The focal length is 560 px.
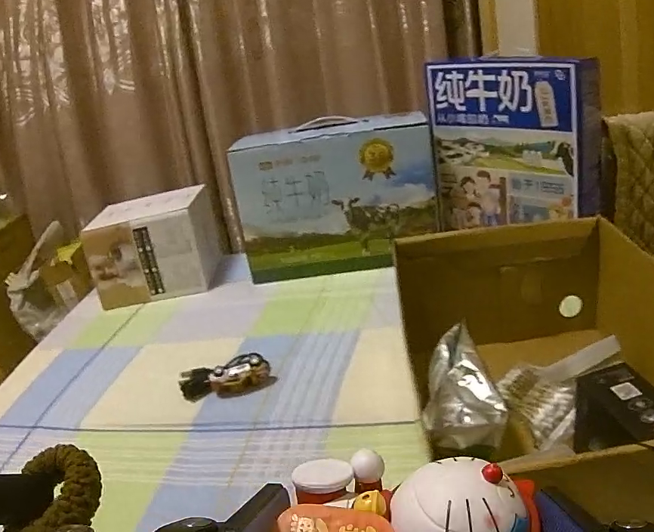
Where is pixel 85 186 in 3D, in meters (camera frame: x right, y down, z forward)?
(-0.839, -0.299, 1.834)

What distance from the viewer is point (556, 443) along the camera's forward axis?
0.392 meters

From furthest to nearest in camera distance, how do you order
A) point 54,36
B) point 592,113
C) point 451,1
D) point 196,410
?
point 54,36 > point 451,1 > point 592,113 > point 196,410

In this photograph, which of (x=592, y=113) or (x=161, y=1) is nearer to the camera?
(x=592, y=113)

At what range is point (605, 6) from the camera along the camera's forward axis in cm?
69.6

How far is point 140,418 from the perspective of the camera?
55.8cm

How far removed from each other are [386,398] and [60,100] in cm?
170.2

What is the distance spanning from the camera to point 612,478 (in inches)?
8.88

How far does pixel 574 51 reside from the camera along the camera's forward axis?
732 millimetres

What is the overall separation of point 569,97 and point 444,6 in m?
0.966

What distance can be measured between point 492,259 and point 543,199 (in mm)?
222

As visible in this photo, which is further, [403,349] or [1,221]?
[1,221]

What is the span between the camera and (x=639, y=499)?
0.230 metres

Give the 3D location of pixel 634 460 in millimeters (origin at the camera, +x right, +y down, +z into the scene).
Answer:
(141, 87, 221)

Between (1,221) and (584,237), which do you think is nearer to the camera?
(584,237)

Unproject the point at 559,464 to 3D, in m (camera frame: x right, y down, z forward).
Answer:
(0.103, 0.086, 0.224)

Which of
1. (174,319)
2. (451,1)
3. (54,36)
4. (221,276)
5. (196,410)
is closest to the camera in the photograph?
(196,410)

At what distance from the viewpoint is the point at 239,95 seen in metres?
1.666

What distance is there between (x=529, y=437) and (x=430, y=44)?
4.268ft

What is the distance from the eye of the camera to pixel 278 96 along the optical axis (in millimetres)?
1640

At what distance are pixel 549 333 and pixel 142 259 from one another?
570 mm

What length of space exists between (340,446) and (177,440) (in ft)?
0.538

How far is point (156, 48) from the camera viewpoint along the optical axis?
5.362 ft
